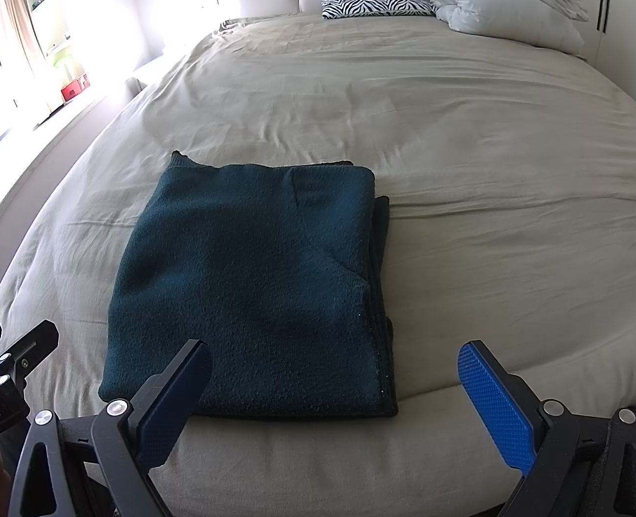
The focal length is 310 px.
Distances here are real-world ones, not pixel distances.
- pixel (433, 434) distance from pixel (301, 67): 29 in
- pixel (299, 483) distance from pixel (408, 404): 4 in
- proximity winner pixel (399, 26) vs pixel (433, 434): pixel (433, 434)
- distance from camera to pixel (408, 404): 7 in
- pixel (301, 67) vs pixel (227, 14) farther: pixel (227, 14)
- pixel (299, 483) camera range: 6 in
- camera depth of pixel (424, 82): 20 in
